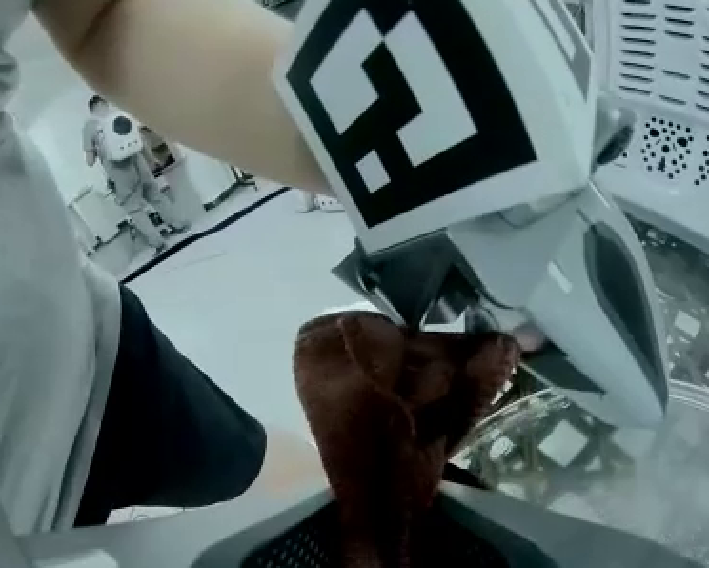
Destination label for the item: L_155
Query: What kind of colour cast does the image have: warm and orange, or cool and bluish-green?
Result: Cool and bluish-green
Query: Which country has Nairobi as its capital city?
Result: Kenya
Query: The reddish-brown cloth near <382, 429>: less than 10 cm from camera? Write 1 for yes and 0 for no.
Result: 1
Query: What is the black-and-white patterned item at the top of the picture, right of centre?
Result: It is a square fiducial marker, similar to an ArUco tag.
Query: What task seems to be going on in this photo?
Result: Handling a piece of fabric with a gripper
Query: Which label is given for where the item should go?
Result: The item should go to L_155.
